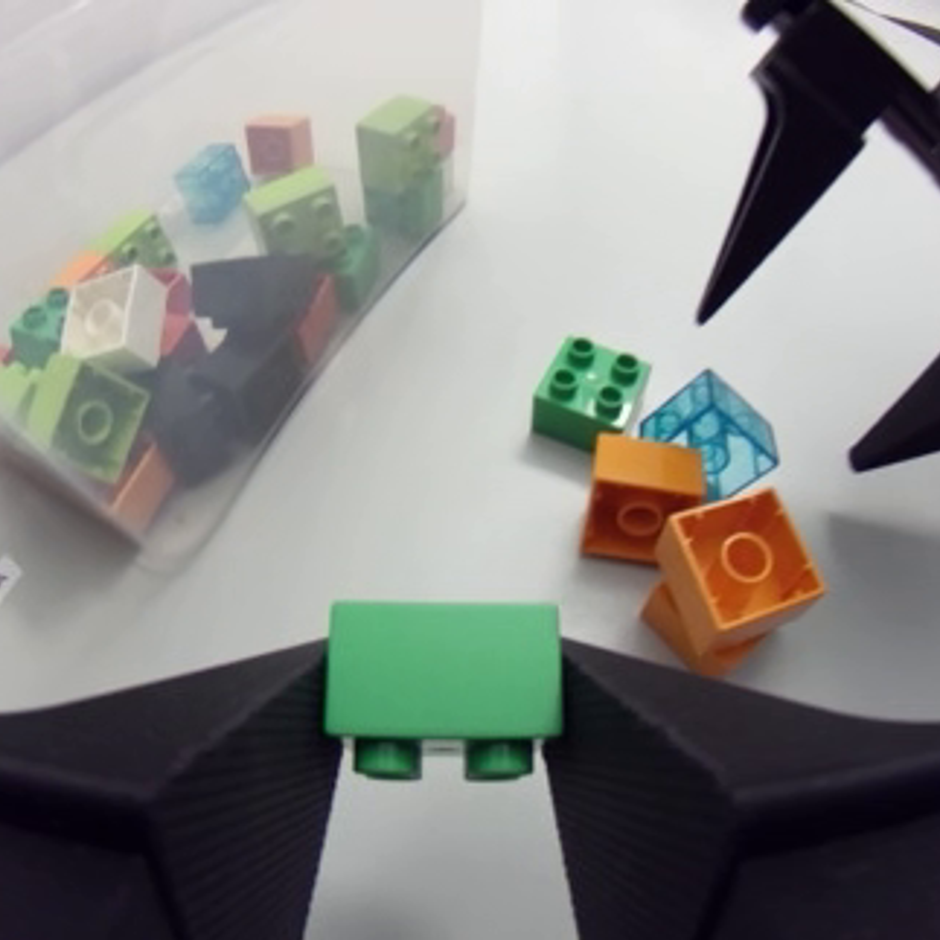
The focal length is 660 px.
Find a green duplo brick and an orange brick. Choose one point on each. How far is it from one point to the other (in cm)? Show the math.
Green duplo brick: at (440, 667), depth ≈ 8.4 cm
Orange brick: at (647, 475), depth ≈ 17.2 cm
Difference across the image ≈ 6.1 cm
Depth difference = 17.2 - 8.4 = 8.8 cm
Straight-line distance = √(difference across the image² + depth difference²) = √(6.1² + 8.8²) = 10.7 cm
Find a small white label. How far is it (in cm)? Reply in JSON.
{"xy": [7, 571], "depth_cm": 20.8}
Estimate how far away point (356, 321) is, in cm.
25.5
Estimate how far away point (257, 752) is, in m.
0.060
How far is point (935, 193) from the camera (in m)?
0.309
